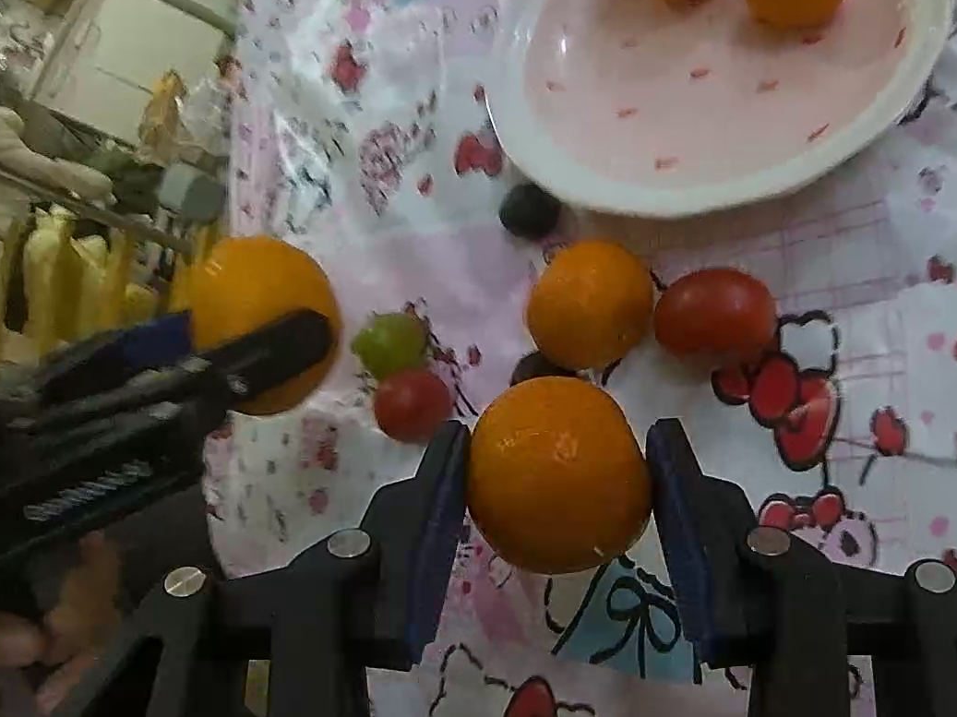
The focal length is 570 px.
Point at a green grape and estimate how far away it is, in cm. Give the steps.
Pixel: (388, 342)
Endpoints: (356, 355), (427, 330)
Size in the image = sqrt((427 - 356)^2 + (355 - 330)^2) = 75 px
True size: about 3.3 cm
Distance = focal length * true size / size in the image = 570 * 3.3 / 75 = 25.1 cm
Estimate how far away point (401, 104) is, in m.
0.29
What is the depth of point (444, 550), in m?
0.09
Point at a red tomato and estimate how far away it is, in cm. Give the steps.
Pixel: (722, 314)
Endpoints: (654, 315), (776, 315)
Size in the image = 776 - 654 = 122 px
True size: about 3.7 cm
Distance = focal length * true size / size in the image = 570 * 3.7 / 122 = 17.3 cm
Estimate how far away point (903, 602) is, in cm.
6.5
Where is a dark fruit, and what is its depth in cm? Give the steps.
Pixel: (532, 214)
Endpoints: (504, 197), (555, 228)
Size in the image = sqrt((555 - 504)^2 + (228 - 197)^2) = 60 px
True size: about 2.5 cm
Distance = focal length * true size / size in the image = 570 * 2.5 / 60 = 23.8 cm
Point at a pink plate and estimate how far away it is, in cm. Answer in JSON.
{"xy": [651, 110], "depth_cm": 22.1}
